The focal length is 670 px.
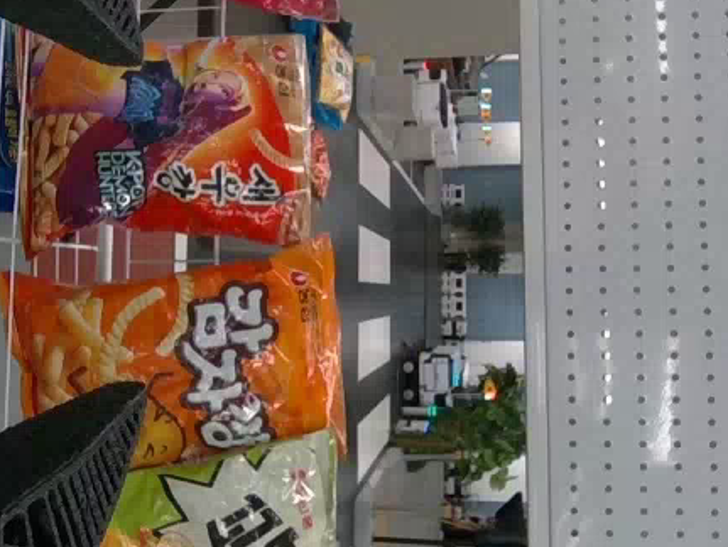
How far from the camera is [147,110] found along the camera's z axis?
1.480 feet

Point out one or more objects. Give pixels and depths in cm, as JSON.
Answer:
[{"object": "perforated white panel", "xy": [651, 225], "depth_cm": 47.1}, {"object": "red-orange bag", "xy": [161, 140], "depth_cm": 45.2}, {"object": "orange bag", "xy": [178, 343], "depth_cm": 46.0}]

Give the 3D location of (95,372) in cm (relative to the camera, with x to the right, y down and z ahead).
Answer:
(-17.4, 6.4, 44.9)

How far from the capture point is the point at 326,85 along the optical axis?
1607 millimetres

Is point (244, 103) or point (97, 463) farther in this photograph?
point (244, 103)

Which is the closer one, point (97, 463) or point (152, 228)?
point (97, 463)

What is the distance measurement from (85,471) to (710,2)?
20.28 inches

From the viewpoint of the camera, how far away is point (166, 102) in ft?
1.500

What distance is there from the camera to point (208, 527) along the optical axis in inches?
18.27

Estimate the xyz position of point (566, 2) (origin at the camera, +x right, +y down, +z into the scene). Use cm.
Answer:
(15.4, -20.7, 48.4)

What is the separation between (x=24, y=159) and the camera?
1.502 feet

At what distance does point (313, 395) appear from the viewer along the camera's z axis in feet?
1.606

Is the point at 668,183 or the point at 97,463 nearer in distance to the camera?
the point at 97,463

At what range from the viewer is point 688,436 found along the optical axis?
460mm

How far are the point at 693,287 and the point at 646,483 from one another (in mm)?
142

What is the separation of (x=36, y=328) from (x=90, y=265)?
12.2 cm

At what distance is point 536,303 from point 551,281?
0.020m

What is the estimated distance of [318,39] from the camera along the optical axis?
1.591 metres
